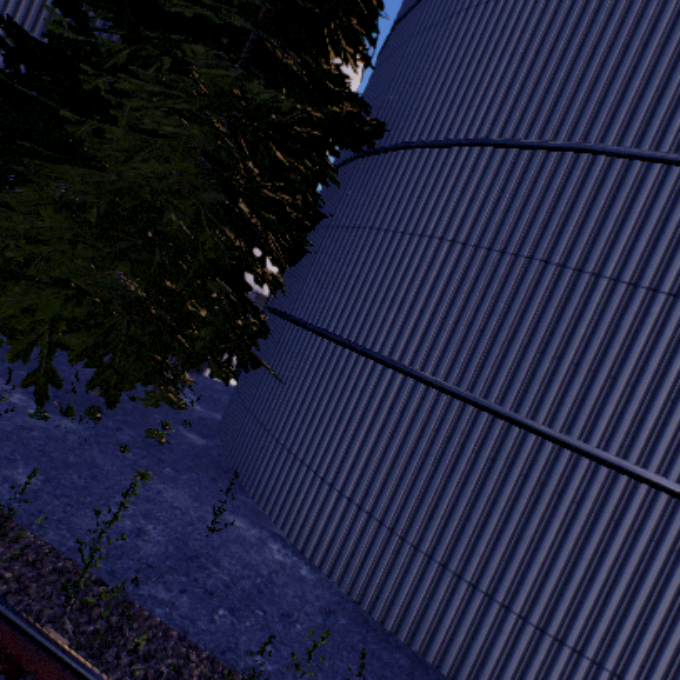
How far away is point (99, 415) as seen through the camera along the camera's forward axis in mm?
8507

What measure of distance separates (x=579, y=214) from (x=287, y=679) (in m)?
5.48

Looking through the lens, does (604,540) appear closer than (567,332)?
Yes

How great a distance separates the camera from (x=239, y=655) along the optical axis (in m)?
4.44

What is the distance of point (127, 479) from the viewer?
22.8 ft

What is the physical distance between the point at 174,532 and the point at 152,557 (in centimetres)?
71

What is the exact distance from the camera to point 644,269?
5488 millimetres

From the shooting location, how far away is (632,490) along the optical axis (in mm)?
5119

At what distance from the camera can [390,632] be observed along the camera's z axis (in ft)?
19.5

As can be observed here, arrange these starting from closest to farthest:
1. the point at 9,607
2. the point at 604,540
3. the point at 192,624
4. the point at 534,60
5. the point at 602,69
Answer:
the point at 9,607 < the point at 192,624 < the point at 604,540 < the point at 602,69 < the point at 534,60

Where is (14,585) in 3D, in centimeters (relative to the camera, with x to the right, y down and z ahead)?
(-242, 183, 388)

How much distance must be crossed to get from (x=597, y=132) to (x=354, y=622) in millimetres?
6101

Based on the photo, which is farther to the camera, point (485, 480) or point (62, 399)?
point (62, 399)

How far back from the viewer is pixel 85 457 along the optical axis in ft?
23.1

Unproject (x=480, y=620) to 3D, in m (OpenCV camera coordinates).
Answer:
(1.48, 2.96, 5.49)

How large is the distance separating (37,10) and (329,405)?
1032 cm

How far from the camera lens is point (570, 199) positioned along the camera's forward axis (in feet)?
19.8

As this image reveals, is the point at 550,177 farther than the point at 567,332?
Yes

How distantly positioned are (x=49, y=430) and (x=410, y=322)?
522 cm

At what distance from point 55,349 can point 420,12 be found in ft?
27.5

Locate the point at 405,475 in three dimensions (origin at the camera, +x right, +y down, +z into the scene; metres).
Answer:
(0.79, 1.65, 6.36)

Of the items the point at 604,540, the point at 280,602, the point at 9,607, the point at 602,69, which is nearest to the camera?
the point at 9,607

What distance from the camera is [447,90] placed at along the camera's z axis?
25.9 feet
